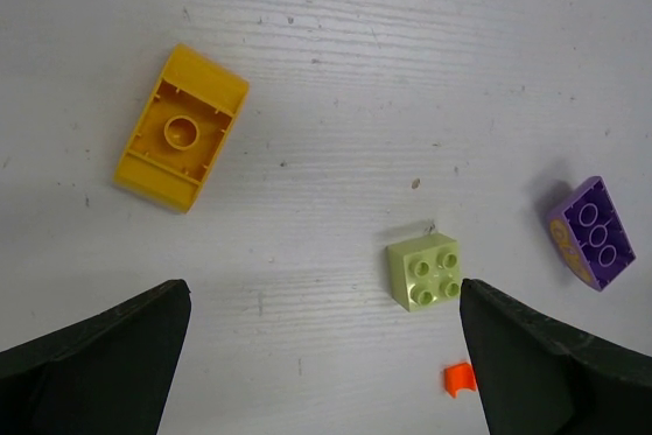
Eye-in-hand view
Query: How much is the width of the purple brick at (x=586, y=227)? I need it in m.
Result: 0.037
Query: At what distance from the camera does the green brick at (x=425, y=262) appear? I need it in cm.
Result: 22.4
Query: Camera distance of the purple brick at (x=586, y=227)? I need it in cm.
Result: 25.5
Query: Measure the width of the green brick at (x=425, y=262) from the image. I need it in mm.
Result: 35
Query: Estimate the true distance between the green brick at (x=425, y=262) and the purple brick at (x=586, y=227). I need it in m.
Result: 0.103
